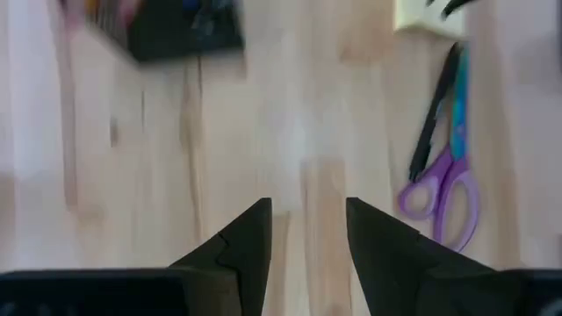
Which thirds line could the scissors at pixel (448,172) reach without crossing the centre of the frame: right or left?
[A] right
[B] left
A
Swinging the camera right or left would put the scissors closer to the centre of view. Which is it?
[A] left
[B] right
B
